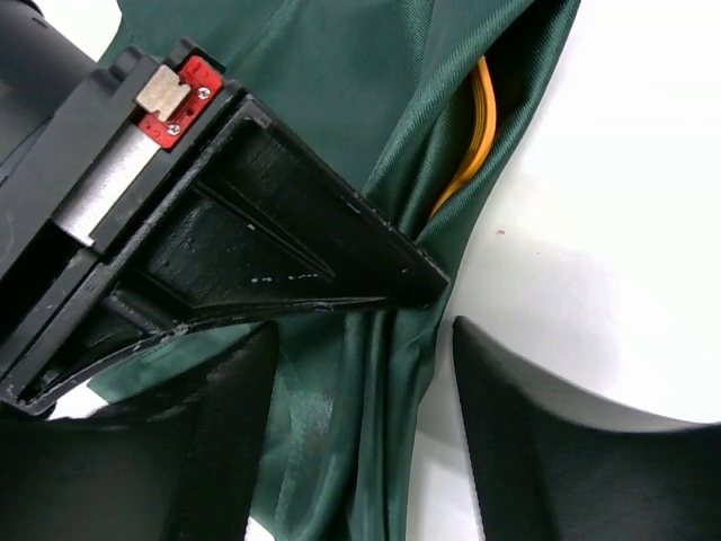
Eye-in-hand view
(1) Would the utensil at (479, 123) be more than 10 inches from the camera in this shot?
Solution: no
(2) Is the point at (463, 99) or is the point at (113, 178) the farther one from the camera?
Solution: the point at (463, 99)
(3) In terms of distance to the camera, which is greater: the point at (27, 221) or the point at (536, 37)?
Solution: the point at (536, 37)
